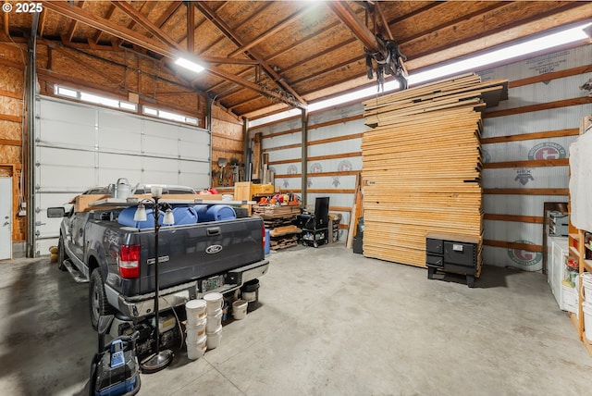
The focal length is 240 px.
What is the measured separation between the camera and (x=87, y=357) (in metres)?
2.40

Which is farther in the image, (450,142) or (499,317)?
(450,142)

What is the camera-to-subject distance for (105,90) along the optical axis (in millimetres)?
7562

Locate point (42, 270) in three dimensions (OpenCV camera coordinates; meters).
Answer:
(-5.47, 1.56, 5.19)

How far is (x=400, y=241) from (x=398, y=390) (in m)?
3.93

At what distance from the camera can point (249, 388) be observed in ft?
6.64

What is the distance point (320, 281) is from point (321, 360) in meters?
2.18

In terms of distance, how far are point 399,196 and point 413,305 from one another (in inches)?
106

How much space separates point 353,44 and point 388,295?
6.33 meters

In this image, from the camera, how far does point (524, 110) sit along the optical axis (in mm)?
5324

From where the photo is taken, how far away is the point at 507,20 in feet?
16.9

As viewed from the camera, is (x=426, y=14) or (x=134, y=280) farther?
(x=426, y=14)

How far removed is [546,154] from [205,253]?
6.92 m

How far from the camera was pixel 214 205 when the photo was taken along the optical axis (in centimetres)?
315

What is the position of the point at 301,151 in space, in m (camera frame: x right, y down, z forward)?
(0.20, -1.87, 9.62)

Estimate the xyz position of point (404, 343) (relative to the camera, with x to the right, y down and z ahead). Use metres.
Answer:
(1.20, 1.60, 2.65)

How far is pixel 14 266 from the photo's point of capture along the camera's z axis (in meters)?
5.43

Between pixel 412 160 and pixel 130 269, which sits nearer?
pixel 130 269

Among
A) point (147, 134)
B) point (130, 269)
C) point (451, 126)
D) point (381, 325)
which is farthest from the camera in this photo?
point (147, 134)

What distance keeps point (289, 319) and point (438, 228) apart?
3736 mm

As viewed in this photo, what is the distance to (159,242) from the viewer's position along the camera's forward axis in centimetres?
225

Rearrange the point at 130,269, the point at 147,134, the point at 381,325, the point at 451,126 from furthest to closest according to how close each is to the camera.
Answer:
the point at 147,134
the point at 451,126
the point at 381,325
the point at 130,269

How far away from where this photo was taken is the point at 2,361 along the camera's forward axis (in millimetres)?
2326
